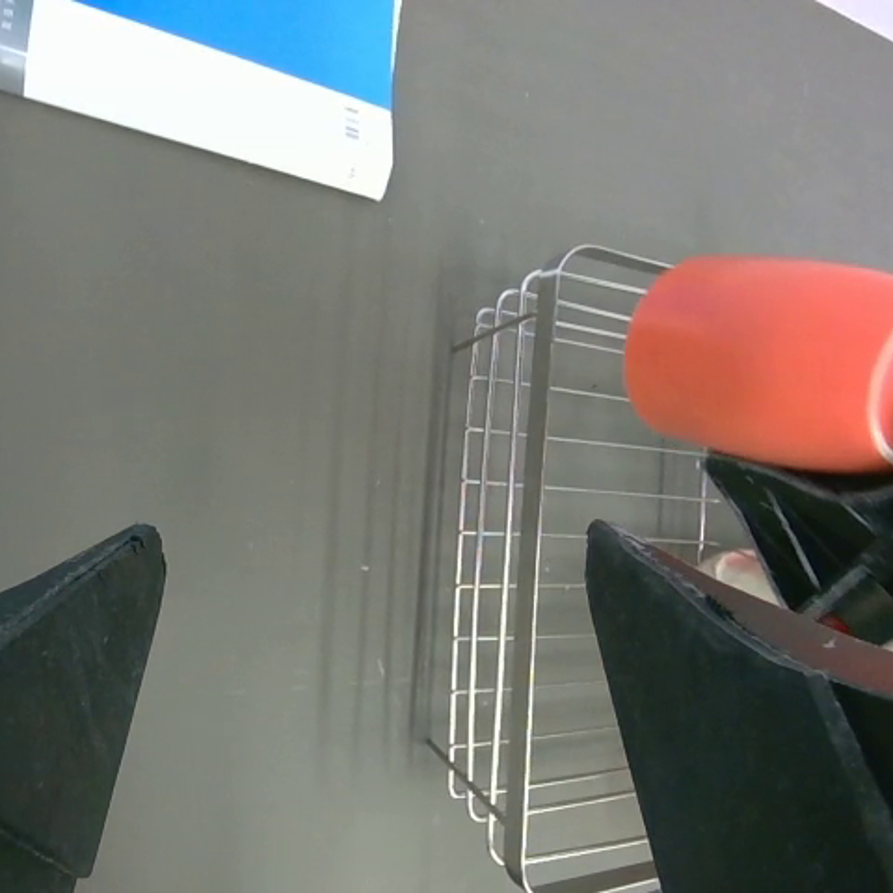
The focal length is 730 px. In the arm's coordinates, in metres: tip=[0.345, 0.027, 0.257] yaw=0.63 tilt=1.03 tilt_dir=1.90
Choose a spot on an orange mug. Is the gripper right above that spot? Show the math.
Orange mug: pixel (780, 361)
Spot straight below the gripper: (168, 525)
Error right in the picture ≈ 0.169 m
Error up in the picture ≈ 0.056 m
Picture right, in the arm's axes = (cos(yaw), sin(yaw)) = (cos(0.63), sin(0.63)) = (0.808, 0.589)
Picture up, in the arm's axes = (-sin(yaw), cos(yaw)) = (-0.589, 0.808)
Move = error right * picture right + error up * picture up = 0.169 * (0.808, 0.589) + 0.056 * (-0.589, 0.808) = (0.104, 0.145) m
Goal = tip + move = (0.345, 0.027) + (0.104, 0.145) = (0.449, 0.172) m
Distance to move = sqrt(0.104^2 + 0.145^2) = 0.178 m
Lined up (within 0.02 m)? 0.178 >= 0.02, so no
